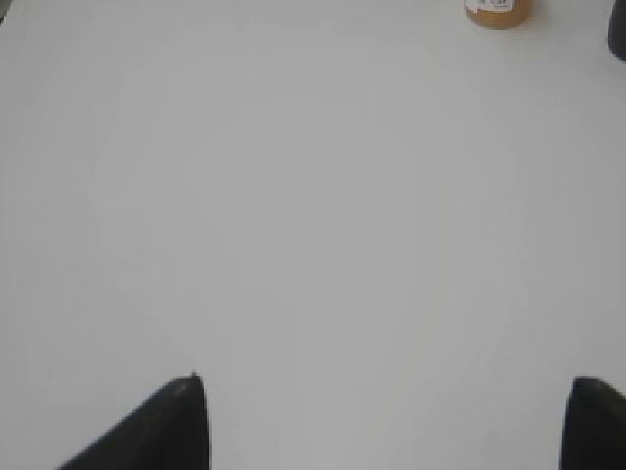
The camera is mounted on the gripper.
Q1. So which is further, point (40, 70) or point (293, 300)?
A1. Point (40, 70)

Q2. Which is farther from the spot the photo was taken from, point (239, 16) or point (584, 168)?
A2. Point (239, 16)

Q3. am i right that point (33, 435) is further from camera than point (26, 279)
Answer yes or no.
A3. No

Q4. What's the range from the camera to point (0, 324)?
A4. 37.2 centimetres

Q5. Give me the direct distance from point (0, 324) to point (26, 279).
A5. 2.9 centimetres

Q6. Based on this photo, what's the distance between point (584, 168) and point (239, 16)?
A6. 27.7 centimetres

